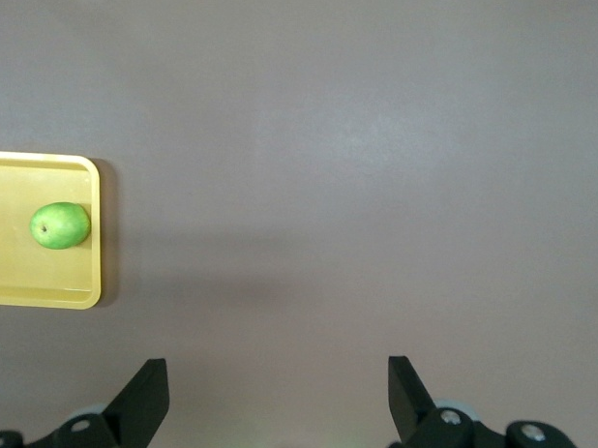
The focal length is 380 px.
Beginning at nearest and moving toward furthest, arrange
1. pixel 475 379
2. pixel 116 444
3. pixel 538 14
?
pixel 116 444, pixel 538 14, pixel 475 379

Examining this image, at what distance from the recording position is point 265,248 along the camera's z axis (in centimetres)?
65.4

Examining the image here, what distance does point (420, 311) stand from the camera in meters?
0.660

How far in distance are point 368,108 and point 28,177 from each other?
0.595 metres

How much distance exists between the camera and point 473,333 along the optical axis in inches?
26.03

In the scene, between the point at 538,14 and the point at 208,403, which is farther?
the point at 208,403

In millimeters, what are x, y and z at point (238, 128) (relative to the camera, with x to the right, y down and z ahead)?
(-101, -161, 632)

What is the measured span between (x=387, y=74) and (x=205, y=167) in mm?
340

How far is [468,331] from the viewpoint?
66.1cm

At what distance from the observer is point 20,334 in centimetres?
68.9

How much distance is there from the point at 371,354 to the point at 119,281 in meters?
0.471

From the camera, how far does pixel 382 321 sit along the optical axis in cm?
66.4

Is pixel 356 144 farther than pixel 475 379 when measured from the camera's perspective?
No

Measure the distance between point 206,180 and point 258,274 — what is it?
186 mm

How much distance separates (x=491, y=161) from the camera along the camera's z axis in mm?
624

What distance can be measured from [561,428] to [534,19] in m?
0.719

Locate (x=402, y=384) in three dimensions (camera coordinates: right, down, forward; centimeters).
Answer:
(3.5, 5.4, 12.5)

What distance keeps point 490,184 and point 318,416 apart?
1.697 feet

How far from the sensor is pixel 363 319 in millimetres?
664

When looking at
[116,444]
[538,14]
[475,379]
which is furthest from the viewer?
[475,379]

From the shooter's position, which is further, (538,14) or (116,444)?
(538,14)

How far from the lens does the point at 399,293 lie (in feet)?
2.155

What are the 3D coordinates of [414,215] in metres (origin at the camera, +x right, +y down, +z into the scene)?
(0.198, -0.015, 0.639)
